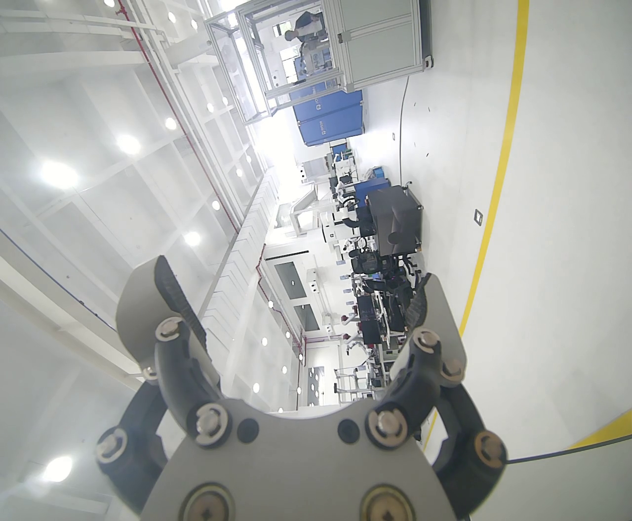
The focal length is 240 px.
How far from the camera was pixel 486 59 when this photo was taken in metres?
1.190

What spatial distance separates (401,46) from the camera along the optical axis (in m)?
1.756

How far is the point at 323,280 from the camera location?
7.750 m

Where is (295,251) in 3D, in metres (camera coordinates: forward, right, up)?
(7.566, -0.258, 0.355)

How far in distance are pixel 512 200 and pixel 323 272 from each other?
255.58 inches

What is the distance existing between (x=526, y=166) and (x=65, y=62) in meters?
5.240

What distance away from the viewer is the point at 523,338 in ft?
4.088

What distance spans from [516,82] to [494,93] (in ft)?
0.635

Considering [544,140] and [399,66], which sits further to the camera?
[399,66]

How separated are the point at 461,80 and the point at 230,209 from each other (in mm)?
5553

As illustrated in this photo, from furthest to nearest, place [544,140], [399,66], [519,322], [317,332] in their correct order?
[317,332], [399,66], [519,322], [544,140]

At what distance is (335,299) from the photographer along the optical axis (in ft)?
25.932

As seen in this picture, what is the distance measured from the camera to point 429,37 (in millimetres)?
1707

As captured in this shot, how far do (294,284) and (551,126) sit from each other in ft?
24.057

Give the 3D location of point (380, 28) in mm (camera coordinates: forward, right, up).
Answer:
(1685, 594, 1792)

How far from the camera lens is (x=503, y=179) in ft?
4.216

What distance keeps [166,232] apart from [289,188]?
4.666 m

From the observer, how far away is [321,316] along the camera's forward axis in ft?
26.779

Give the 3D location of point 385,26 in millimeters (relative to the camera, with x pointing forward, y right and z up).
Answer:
(1677, 631, 1804)

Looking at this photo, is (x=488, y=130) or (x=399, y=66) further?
(x=399, y=66)

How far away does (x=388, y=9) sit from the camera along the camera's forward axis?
1.617 m

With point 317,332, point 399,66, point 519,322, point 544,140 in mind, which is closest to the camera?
point 544,140
